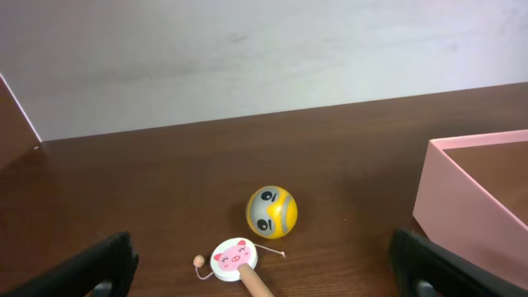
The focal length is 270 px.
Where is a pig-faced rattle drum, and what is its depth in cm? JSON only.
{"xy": [233, 259], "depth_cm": 28.0}
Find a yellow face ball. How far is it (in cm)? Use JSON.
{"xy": [272, 205], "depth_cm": 28.2}
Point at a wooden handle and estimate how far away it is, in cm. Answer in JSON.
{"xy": [252, 284], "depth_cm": 25.2}
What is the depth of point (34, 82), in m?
0.59
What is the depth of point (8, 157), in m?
0.59
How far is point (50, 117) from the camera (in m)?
0.64
